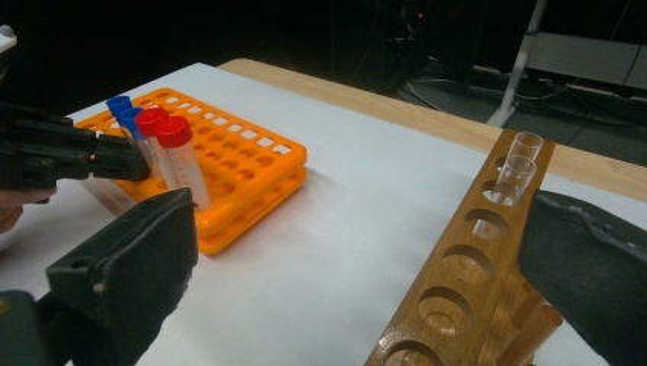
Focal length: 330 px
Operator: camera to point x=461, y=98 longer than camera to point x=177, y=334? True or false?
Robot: true
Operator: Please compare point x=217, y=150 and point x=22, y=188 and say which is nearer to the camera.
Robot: point x=22, y=188
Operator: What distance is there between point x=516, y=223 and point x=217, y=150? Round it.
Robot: 25 cm
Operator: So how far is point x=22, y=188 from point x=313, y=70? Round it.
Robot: 155 cm
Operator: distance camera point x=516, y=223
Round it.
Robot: 18 cm
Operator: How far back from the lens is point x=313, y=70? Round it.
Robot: 165 cm
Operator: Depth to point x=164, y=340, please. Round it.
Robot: 22 cm
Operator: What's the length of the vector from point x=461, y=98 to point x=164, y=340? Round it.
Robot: 186 cm
